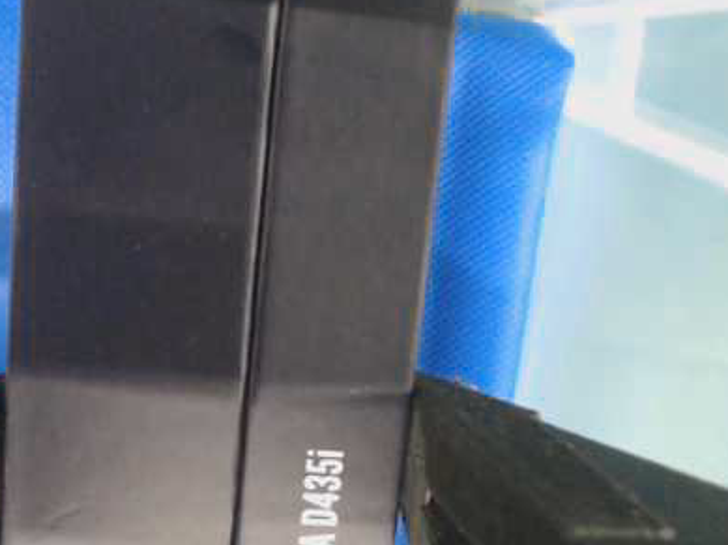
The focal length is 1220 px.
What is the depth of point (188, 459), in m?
0.15
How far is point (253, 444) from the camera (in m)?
0.15
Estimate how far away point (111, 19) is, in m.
0.14
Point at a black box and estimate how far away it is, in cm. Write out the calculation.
Location: (367, 29)
Endpoints: (252, 351), (412, 367)
Size in pixels = sqrt((412 - 252)^2 + (367 - 351)^2) = 161 px
Real size: about 1.9 cm
Depth = focal length * real size / size in pixels = 1220 * 1.9 / 161 = 14.4 cm
